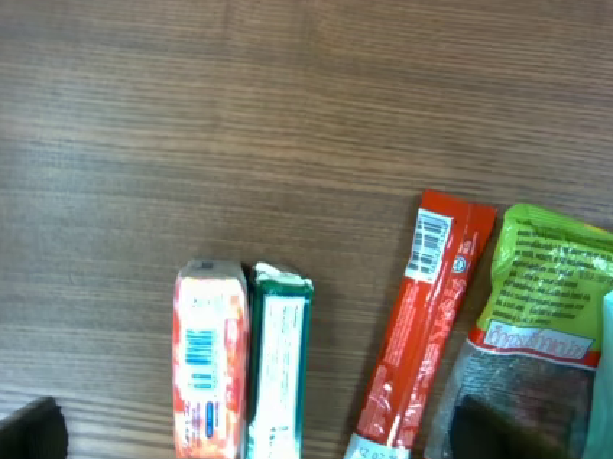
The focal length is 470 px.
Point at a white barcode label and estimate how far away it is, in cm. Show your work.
Pixel: (431, 228)
Endpoints: (419, 280), (436, 213)
Apparent span = √((436 − 419)² + (280 − 213)²) = 69 px
Actual span ≈ 3.3 cm
Distance from the camera = focal length × actual span / apparent span = 470 × 3.3 / 69 = 22.5 cm
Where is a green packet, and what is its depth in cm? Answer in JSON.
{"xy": [281, 293], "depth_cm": 19.5}
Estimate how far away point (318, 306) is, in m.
0.232
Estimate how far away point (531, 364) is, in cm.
21.9
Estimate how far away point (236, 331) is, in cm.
18.1
